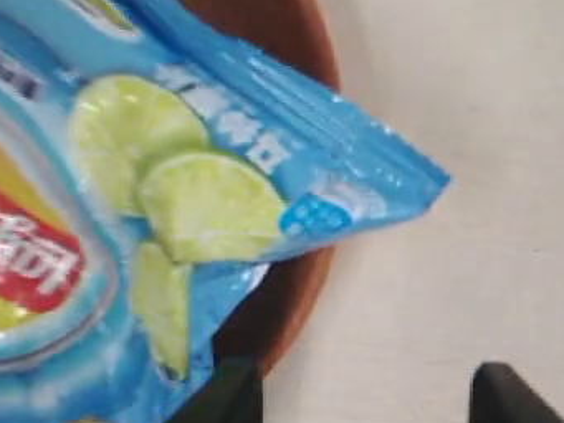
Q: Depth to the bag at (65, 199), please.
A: About 14.4 centimeters from the camera.
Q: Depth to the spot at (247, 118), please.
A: About 14.0 centimeters from the camera.
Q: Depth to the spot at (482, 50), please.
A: About 16.6 centimeters from the camera.
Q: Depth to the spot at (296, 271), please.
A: About 18.1 centimeters from the camera.
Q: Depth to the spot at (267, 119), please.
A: About 14.0 centimeters from the camera.
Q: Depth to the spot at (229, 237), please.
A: About 14.3 centimeters from the camera.
